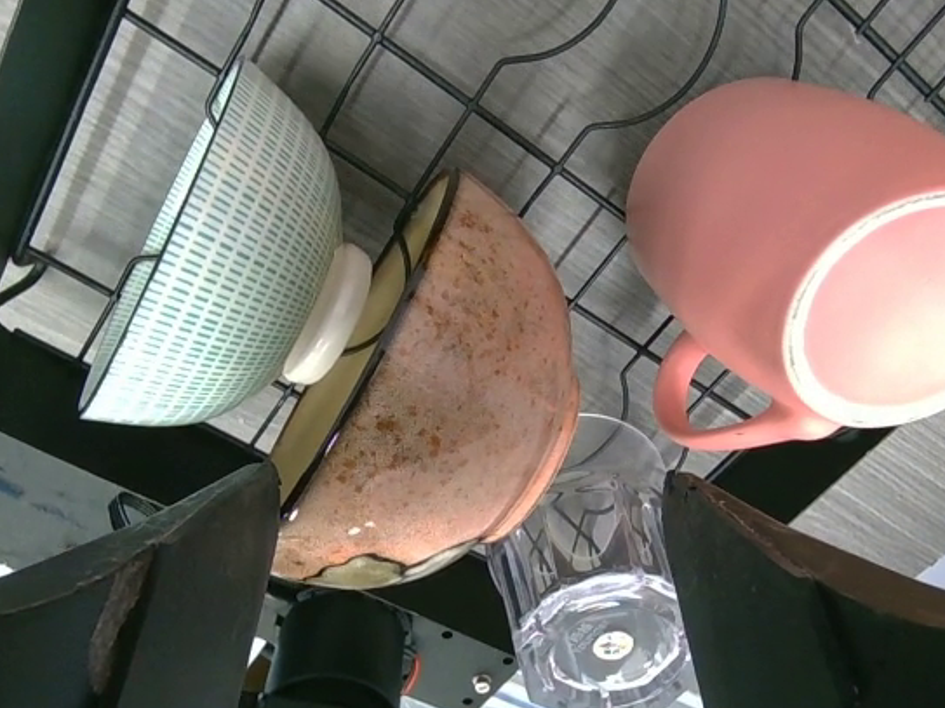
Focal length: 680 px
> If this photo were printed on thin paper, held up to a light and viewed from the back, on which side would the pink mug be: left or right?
Left.
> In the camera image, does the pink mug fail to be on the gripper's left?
Yes.
